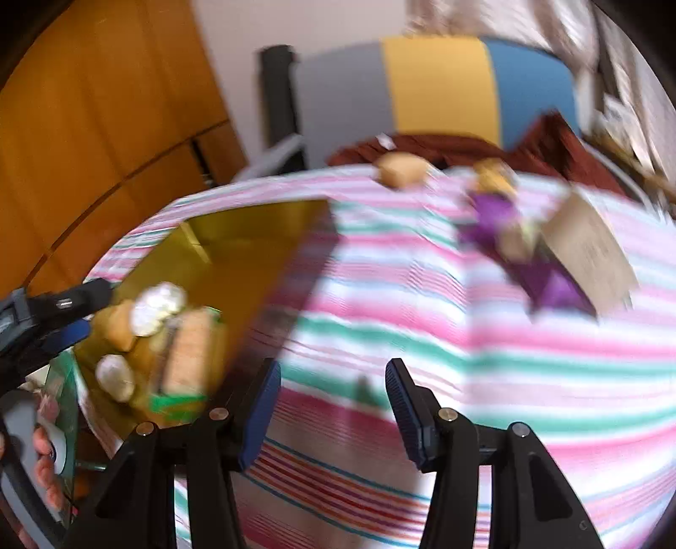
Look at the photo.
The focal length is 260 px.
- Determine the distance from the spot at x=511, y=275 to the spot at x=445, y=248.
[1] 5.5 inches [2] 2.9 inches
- 2
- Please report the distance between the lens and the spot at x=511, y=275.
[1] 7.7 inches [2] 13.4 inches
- 1
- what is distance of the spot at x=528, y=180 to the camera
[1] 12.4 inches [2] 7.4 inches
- 1
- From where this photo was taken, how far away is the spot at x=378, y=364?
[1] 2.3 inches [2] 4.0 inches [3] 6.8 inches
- 3
